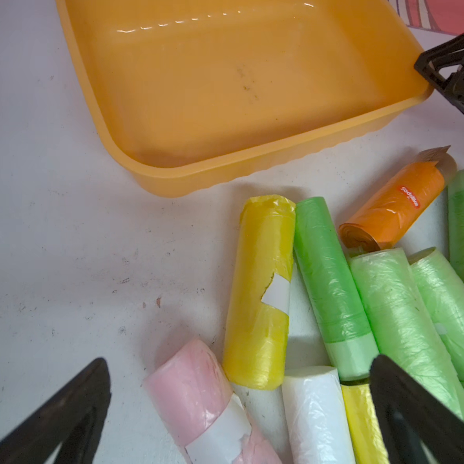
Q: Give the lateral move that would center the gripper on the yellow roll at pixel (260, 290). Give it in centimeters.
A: 1.8 cm right.
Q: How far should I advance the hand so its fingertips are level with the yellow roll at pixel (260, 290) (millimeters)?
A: 100 mm.
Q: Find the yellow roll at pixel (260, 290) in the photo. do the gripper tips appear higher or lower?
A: Lower.
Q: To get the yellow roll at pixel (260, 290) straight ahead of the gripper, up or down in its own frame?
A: Down.
